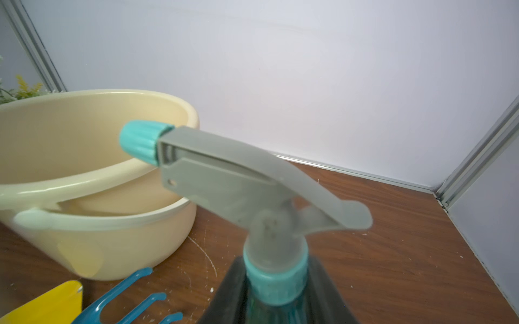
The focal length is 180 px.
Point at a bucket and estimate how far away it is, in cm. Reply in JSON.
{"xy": [87, 203], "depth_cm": 15.7}
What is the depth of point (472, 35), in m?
0.331
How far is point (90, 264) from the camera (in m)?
0.210
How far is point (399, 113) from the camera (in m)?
0.423
